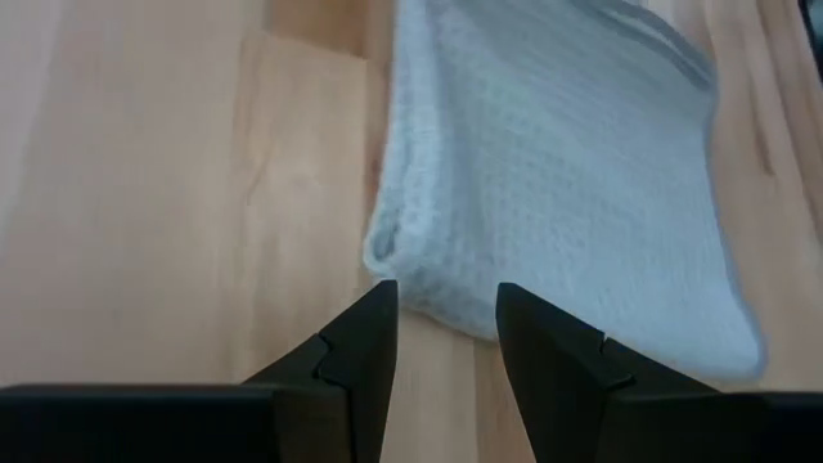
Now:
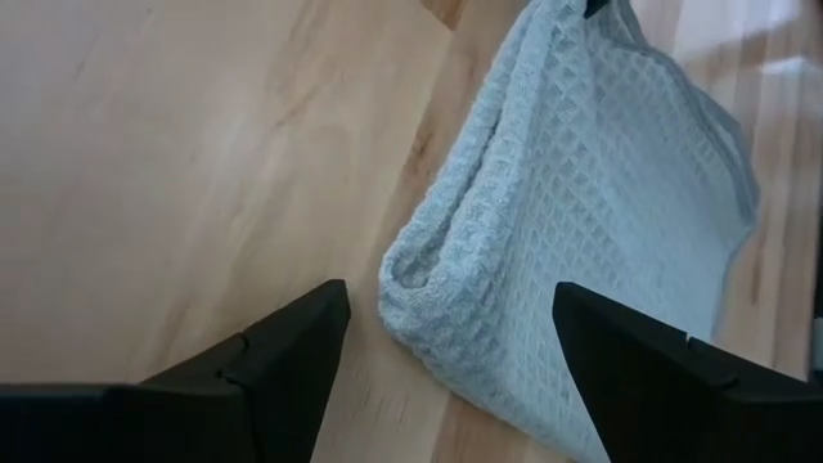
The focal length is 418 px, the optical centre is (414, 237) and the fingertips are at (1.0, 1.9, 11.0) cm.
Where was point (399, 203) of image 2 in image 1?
[368, 209]
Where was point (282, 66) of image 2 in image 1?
[237, 145]
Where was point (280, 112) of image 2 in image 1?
[248, 181]
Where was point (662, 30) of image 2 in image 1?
out of view
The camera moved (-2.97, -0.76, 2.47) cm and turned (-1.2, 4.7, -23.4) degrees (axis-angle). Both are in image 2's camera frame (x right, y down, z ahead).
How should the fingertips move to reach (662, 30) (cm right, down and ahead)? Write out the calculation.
Match in image 1: out of view, so can't triangulate
Depth ~ 22.2 cm
Right of the camera ~ 13.4 cm
Down from the camera ~ -11.2 cm
Offset = (right, down, depth) - fingertips = (13.4, -11.2, 22.2) - (1.0, 1.9, 11.0) = (12.4, -13.1, 11.2) cm
Between the fingers? no
